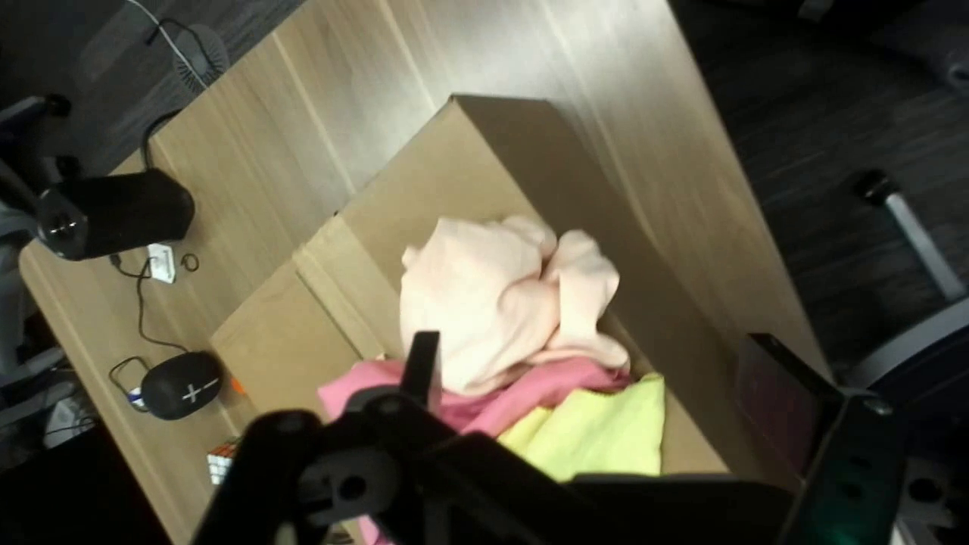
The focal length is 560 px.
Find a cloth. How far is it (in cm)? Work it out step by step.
Pixel: (512, 309)
Opposite edges: (400, 314), (616, 287)
Apparent size = √((616 - 400)² + (314 - 287)²) = 218 px
True size ≈ 14.5 cm
Depth = focal length · true size / apparent size = 560 · 14.5 / 218 = 37.2 cm
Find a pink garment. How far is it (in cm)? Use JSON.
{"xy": [486, 413], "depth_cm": 38.0}
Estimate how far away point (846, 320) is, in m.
1.242
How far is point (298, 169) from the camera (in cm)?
79.0
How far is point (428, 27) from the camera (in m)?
0.661
